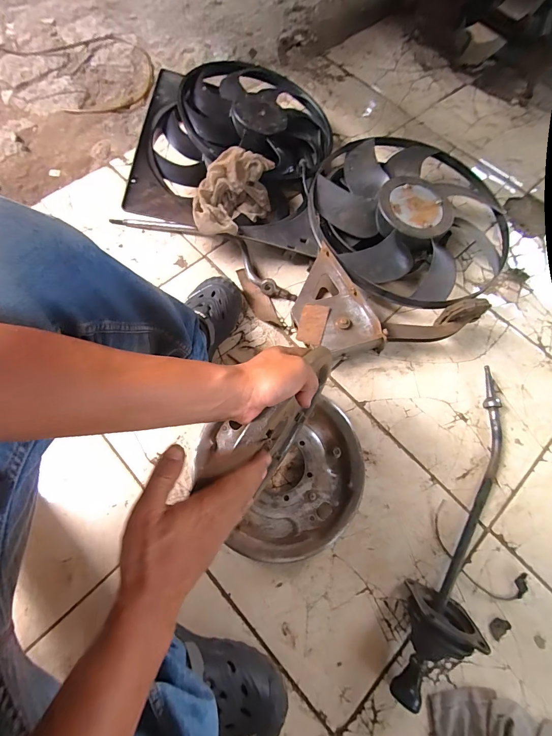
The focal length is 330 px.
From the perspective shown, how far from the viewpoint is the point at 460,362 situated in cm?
70.4

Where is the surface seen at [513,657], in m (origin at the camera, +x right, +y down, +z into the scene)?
(0.370, 0.452, 0.520)

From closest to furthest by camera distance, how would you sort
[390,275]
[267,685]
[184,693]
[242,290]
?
[184,693] < [267,685] < [390,275] < [242,290]

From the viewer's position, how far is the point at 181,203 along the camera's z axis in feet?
2.301

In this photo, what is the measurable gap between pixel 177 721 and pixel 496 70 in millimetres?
1575

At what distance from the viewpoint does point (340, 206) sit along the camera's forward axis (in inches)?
28.37

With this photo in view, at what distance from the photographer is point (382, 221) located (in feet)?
2.313

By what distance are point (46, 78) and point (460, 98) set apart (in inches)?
45.24

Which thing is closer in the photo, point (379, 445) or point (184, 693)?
point (184, 693)

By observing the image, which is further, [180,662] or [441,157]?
[441,157]

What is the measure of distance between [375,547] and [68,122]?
1.225 m

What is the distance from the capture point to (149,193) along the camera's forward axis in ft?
2.233

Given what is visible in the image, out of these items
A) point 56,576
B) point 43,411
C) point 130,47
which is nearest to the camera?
point 43,411

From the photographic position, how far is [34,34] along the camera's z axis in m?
0.964

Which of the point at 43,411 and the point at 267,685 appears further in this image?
the point at 267,685

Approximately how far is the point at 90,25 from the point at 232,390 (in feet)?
4.260

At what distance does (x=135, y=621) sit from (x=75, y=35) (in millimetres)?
1452

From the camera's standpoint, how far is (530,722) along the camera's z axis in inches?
19.14

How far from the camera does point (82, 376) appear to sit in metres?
0.248

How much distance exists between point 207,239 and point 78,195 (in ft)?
1.066

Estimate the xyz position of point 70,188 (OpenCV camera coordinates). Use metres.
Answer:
(-0.494, -0.430, 0.802)

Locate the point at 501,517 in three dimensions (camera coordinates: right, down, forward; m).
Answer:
(0.403, 0.266, 0.596)

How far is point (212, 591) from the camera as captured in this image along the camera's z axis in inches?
21.66
